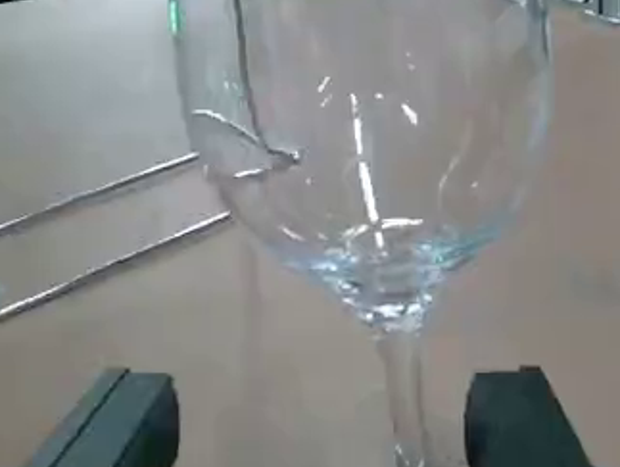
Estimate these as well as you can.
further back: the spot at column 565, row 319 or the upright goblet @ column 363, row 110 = the spot at column 565, row 319
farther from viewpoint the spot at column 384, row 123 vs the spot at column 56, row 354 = the spot at column 56, row 354
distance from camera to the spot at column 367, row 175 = 13.6 cm
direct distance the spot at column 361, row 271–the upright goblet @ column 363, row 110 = 3.4 cm
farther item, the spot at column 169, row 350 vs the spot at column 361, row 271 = the spot at column 169, row 350
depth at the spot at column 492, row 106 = 13.6 cm
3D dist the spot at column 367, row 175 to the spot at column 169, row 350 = 22.4 cm
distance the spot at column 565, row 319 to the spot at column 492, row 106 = 20.0 cm
